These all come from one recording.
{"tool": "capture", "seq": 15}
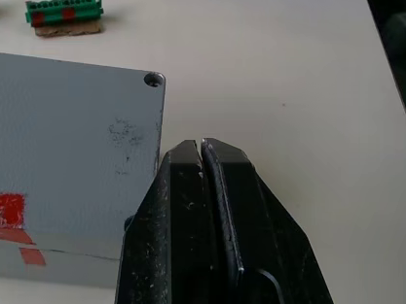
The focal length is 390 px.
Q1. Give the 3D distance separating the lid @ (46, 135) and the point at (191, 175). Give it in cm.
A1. 7.3 cm

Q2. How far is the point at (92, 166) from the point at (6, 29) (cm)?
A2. 15.9 cm

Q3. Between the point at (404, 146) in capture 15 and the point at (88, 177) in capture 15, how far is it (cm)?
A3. 19.8 cm

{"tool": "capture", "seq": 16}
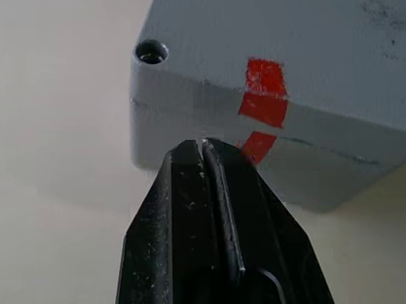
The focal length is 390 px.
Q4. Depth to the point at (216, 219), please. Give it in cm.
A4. 7.0 cm

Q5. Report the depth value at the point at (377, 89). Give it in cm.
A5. 10.0 cm

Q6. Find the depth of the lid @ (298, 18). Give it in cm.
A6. 10.7 cm

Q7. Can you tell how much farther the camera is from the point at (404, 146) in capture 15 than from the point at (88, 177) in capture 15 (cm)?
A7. 12.0 cm

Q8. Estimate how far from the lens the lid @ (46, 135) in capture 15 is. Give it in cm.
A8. 12.7 cm

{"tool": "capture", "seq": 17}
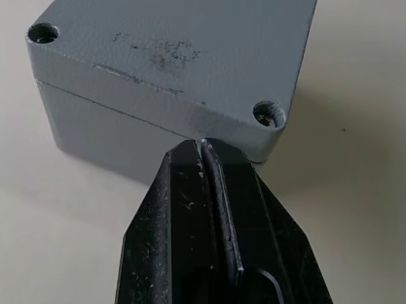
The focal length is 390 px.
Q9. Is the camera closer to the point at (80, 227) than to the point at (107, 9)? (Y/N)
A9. N

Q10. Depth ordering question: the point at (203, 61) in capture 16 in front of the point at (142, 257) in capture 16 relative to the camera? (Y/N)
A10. N

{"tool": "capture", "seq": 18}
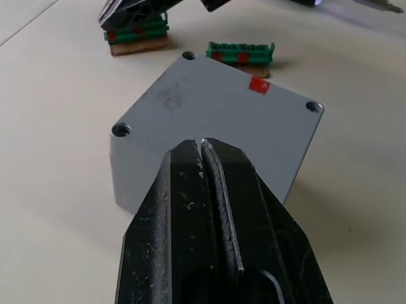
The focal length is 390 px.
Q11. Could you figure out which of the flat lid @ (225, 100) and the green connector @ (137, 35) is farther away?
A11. the green connector

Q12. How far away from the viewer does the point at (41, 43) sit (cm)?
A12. 27.0 cm

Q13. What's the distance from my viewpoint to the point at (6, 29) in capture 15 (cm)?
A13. 22.7 cm

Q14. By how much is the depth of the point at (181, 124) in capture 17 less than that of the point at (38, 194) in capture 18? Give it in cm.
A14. 9.4 cm

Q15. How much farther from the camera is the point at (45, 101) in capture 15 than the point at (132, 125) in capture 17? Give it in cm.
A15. 2.2 cm

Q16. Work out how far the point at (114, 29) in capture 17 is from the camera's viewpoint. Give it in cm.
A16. 10.3 cm

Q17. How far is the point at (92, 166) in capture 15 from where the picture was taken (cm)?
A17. 12.4 cm

